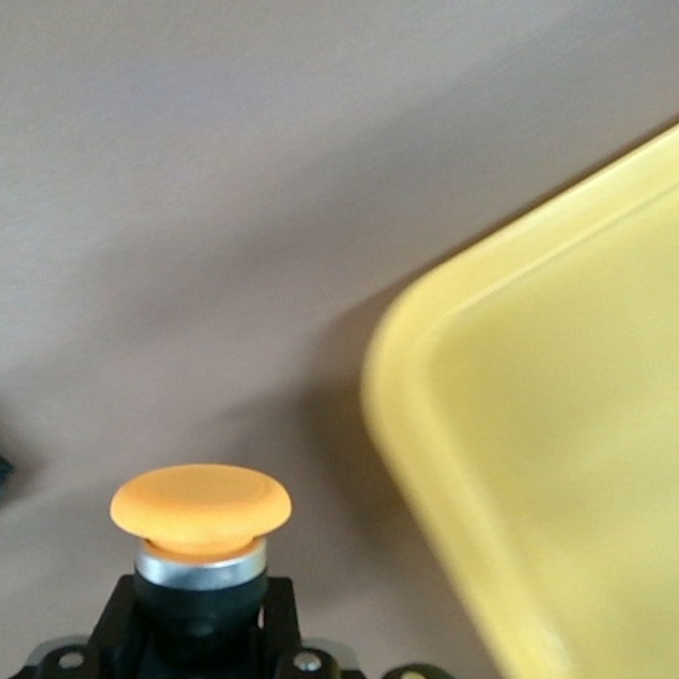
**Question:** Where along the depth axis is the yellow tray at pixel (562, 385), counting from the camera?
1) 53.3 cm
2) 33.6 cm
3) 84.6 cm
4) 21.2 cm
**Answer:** 4

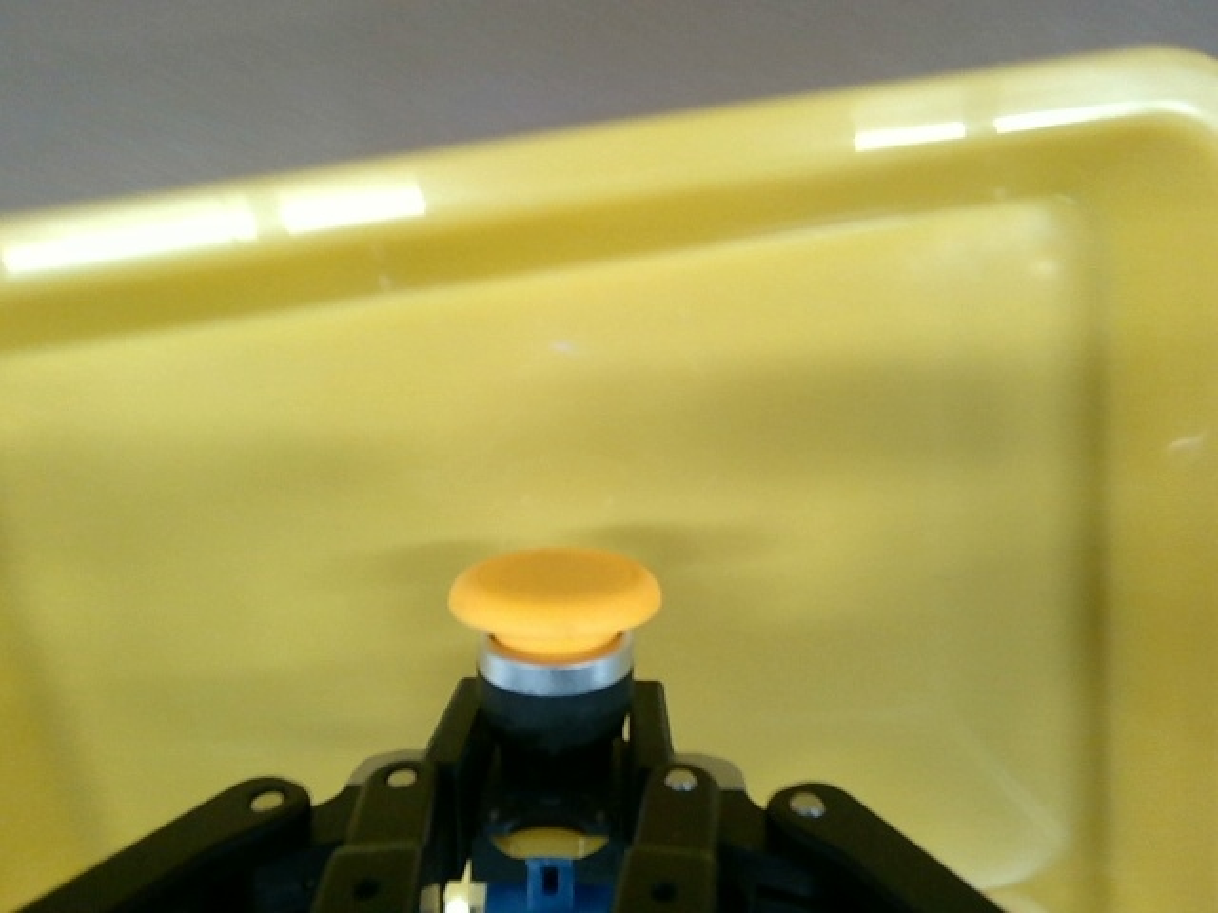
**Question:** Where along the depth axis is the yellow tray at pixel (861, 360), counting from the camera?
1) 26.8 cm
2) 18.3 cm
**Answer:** 2

